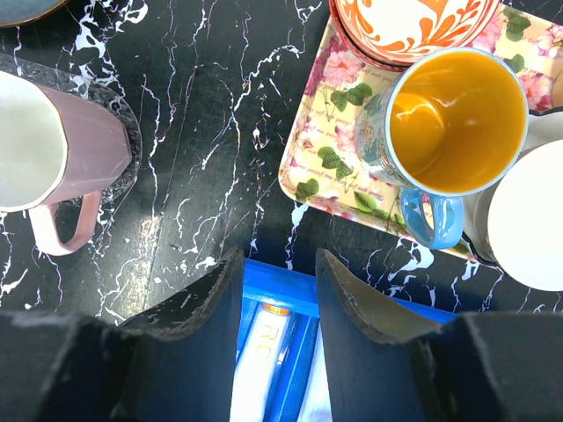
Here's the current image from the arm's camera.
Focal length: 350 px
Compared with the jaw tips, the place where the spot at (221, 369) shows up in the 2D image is lower.
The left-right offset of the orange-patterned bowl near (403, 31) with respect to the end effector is 9.8 cm to the right.
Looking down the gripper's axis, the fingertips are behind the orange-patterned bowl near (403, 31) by 21.0 cm.
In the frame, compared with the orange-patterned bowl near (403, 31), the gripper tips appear lower.
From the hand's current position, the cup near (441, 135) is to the right.
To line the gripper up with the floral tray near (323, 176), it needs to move 3.8 cm to the right.
